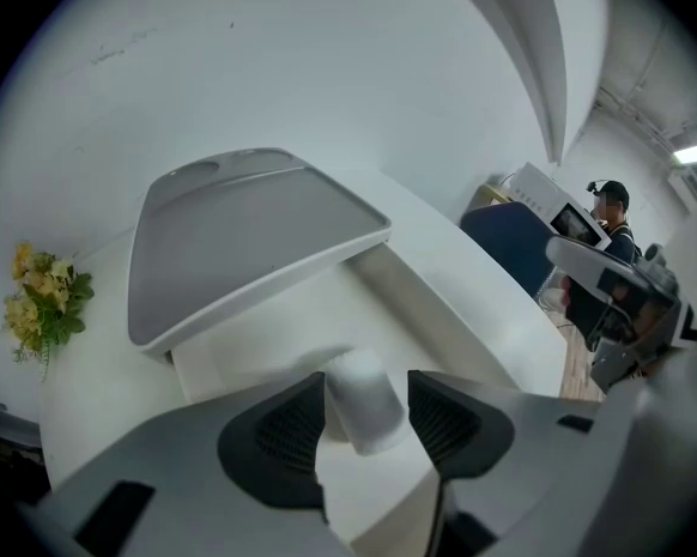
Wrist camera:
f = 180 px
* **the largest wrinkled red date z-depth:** not in the image
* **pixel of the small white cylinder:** x=364, y=404
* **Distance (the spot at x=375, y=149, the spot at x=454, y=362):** 48.1 cm
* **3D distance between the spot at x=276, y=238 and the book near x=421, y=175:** no book in view
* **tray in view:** YES
